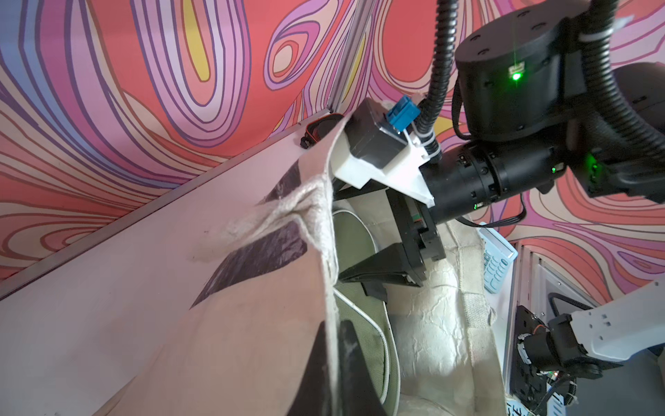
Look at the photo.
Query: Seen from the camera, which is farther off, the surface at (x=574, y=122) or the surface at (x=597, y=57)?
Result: The surface at (x=574, y=122).
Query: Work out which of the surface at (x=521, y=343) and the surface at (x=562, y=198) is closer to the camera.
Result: The surface at (x=521, y=343).
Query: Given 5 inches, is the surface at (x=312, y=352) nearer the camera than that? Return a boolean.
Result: True
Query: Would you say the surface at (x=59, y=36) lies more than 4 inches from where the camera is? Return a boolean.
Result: True
